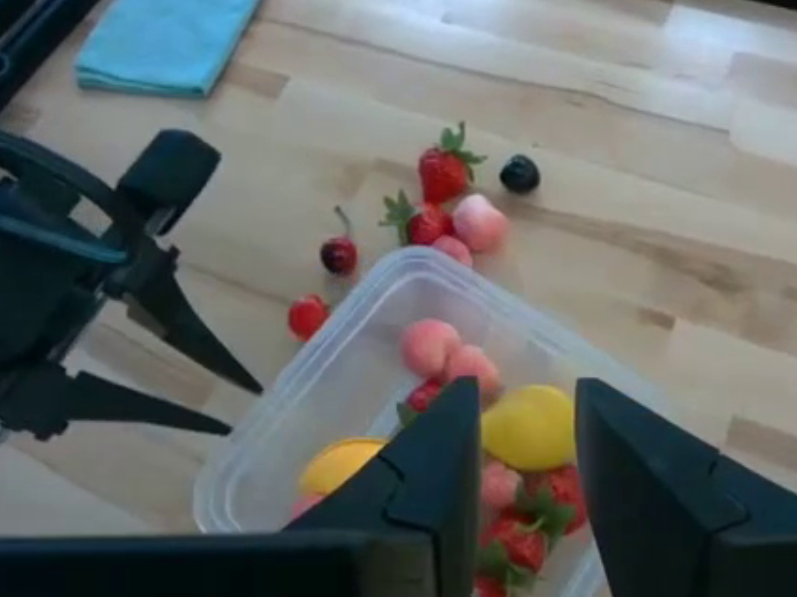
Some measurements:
offset to the strawberry located at (446, 162), gripper frame (mm): 36 left, 2 up and 295 forward
the lemon located at (531, 415) from gripper fingertips (mm): 197
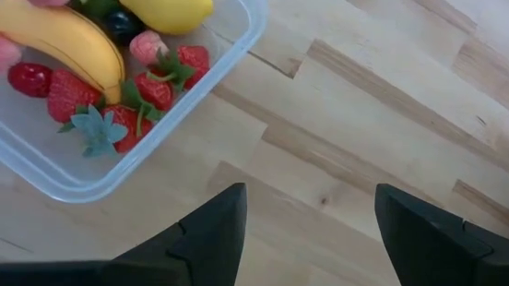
offset to the banana, gripper frame (mm): 164 left, 58 up and 108 forward
the fruit located at (29, 76) from gripper fingertips (mm): 213
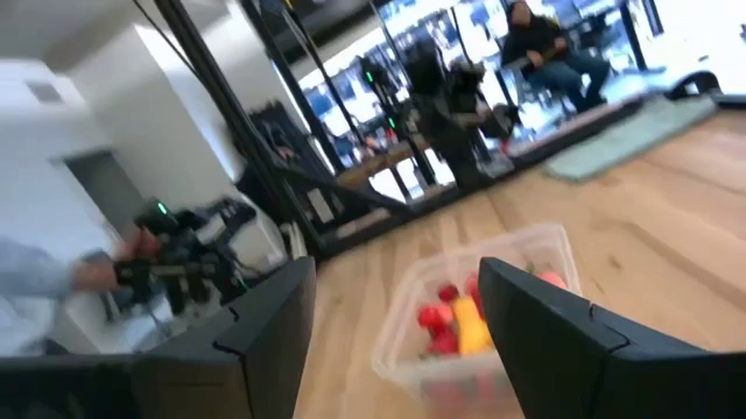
offset to the fruit located at (449, 291), gripper frame (mm): 71 right, 169 down and 254 forward
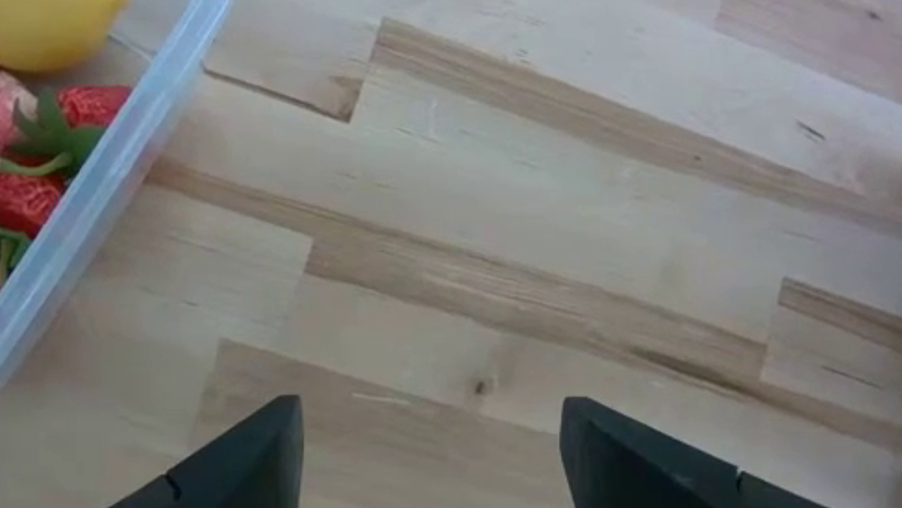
offset to the fruit located at (30, 30), gripper frame (mm): 117 left, 74 up and 99 forward
